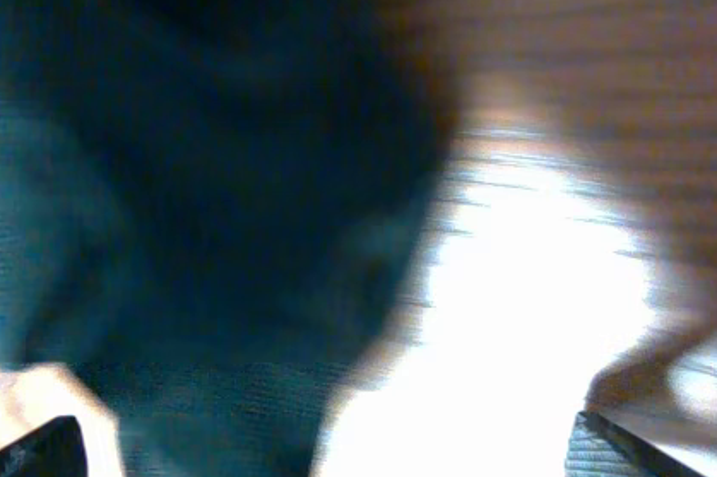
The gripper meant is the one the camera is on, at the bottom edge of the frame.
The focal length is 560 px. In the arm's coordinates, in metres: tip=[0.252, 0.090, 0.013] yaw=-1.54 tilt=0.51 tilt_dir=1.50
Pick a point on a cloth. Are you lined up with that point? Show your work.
Cloth: at (242, 431)
Spot straight below the gripper: (320, 461)
Error right in the image ≈ -0.006 m
Error up in the image ≈ 0.014 m
Image right, in the arm's axes = (cos(yaw), sin(yaw)) = (cos(-1.54), sin(-1.54)) = (0.031, -1.000)
Image up, in the arm's axes = (-sin(yaw), cos(yaw)) = (1.000, 0.031)
Move = error right × image right + error up × image up = -0.006 × (0.031, -1.000) + 0.014 × (1.000, 0.031) = (0.014, 0.006) m
Goal = tip + move = (0.252, 0.090) + (0.014, 0.006) = (0.266, 0.096) m
Length of the move = √(0.014² + 0.006²) = 0.015 m
Lined up (within 0.02 m)? 0.015 < 0.02, so yes
